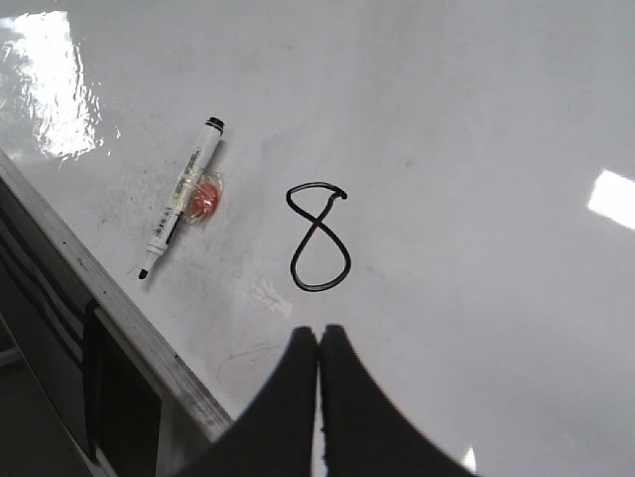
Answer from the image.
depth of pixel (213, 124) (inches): 16
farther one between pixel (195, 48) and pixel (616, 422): pixel (195, 48)
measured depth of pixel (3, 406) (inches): 47
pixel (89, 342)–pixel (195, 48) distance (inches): 13
